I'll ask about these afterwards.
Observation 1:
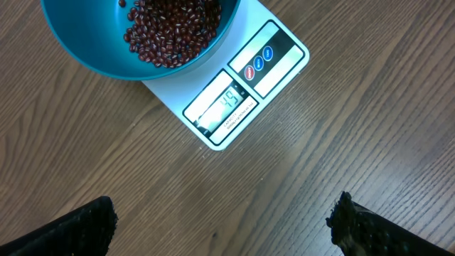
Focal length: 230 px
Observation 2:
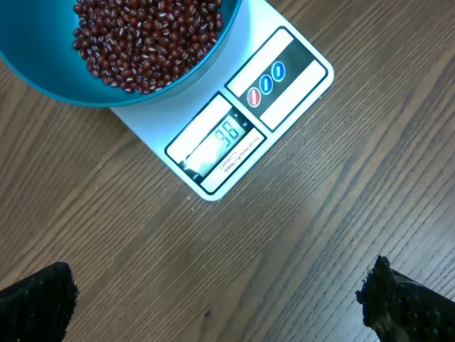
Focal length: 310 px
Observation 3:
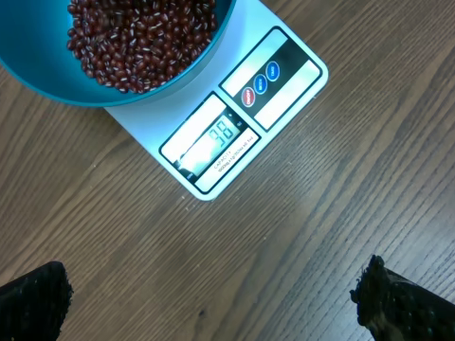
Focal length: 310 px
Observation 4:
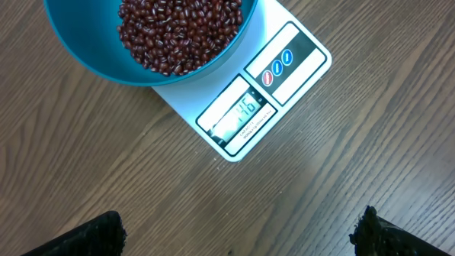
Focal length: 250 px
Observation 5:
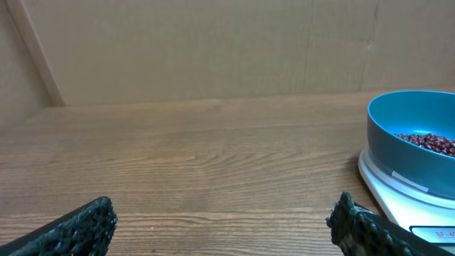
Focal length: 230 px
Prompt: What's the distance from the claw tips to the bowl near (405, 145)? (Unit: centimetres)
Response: 22.5 cm

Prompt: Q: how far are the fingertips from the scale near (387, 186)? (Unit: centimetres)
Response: 27.0 cm

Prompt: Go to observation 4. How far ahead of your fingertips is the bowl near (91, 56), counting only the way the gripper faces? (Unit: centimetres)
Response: 13.4 cm

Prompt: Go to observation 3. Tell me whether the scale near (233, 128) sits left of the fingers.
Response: No

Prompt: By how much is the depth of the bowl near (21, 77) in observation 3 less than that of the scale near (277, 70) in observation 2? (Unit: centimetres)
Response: 6.8 cm

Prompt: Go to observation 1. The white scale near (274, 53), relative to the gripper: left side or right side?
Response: Right

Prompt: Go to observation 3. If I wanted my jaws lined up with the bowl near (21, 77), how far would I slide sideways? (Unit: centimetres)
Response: Left: 11.8 cm

